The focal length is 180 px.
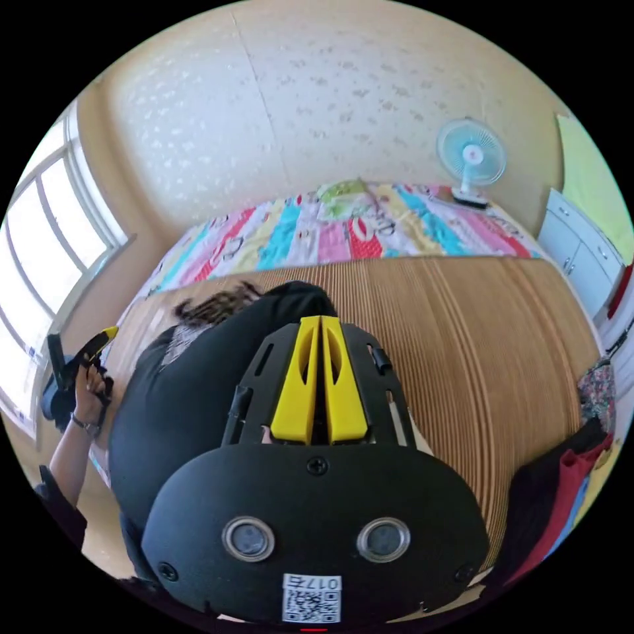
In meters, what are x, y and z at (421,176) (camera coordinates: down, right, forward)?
(-0.894, 0.647, 0.813)

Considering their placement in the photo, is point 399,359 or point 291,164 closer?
point 399,359

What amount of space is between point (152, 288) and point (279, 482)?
1191 millimetres

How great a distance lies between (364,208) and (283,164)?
0.64 meters

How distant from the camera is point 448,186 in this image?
806mm

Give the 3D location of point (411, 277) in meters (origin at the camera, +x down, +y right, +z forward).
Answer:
(-0.124, 0.261, 0.458)

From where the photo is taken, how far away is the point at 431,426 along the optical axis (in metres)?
0.25

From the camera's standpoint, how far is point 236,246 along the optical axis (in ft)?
2.55

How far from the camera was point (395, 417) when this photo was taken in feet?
0.20

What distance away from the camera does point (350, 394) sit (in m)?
0.07

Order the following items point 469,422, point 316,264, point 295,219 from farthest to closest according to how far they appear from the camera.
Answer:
point 295,219 → point 316,264 → point 469,422

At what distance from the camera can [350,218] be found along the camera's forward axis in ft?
2.35

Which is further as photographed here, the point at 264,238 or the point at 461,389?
the point at 264,238

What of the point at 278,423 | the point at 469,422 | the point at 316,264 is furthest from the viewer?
the point at 316,264

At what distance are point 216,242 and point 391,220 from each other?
0.88m

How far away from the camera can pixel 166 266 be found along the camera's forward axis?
2.951ft

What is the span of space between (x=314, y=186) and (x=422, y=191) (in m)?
0.65

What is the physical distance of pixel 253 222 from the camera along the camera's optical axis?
2.999 feet

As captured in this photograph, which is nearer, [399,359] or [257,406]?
[257,406]

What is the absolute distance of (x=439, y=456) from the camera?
217mm

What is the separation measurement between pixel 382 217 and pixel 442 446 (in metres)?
0.79

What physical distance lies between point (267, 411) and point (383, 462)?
0.04 meters

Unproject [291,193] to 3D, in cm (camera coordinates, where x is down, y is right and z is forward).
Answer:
(-84.1, -16.2, 102.9)
